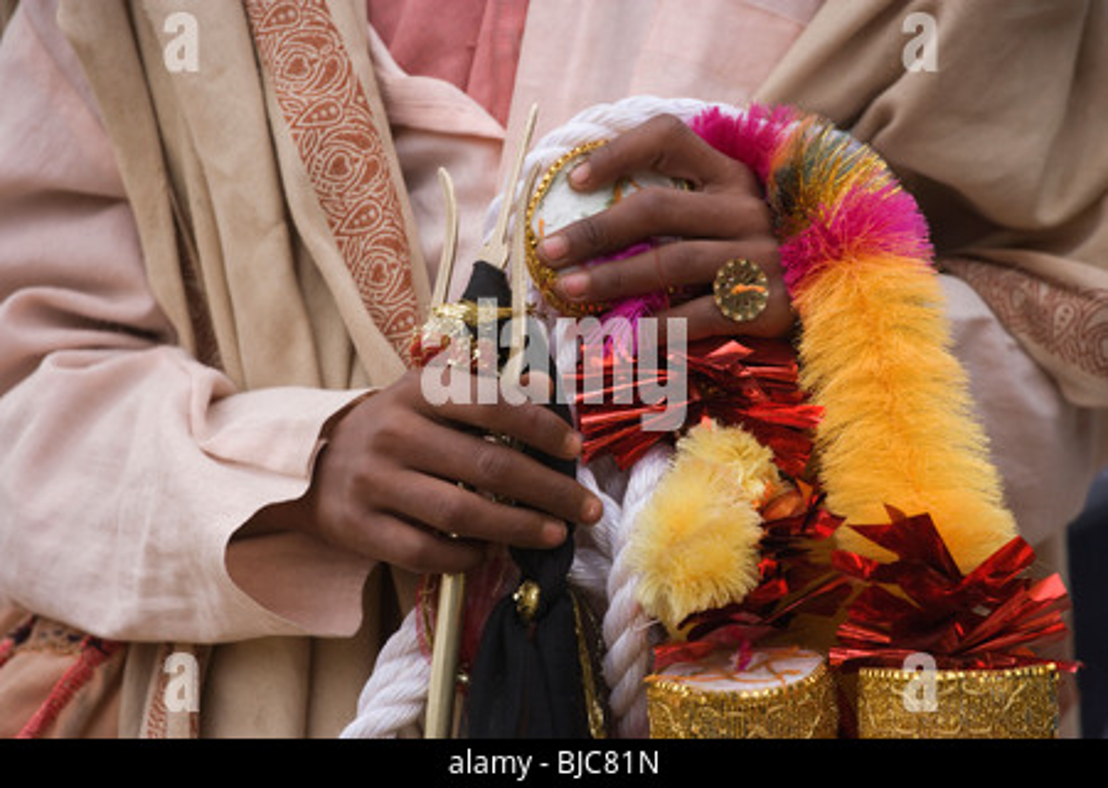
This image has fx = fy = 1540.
[request] Can you measure the gold embossed container near column 959, row 703 to the red tinsel ribbon near column 946, row 604 (cm)? Return JSON.
[reply] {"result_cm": 5.5}
[request] What is the real-world size of the gold embossed container near column 959, row 703 at its longest (cm)? Return JSON.
[reply] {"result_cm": 10.1}
[request] I'd like to know the width of the fuzzy tassel near column 870, row 333. In cm, please. Return JSON.
[reply] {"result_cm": 8.5}
